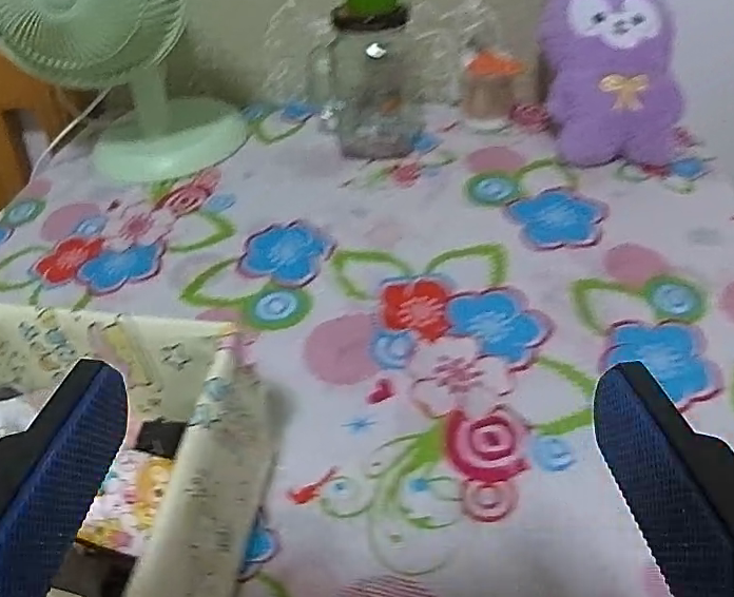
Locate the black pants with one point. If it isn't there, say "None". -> None
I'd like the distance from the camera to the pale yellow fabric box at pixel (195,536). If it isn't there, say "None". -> 23.8 cm.
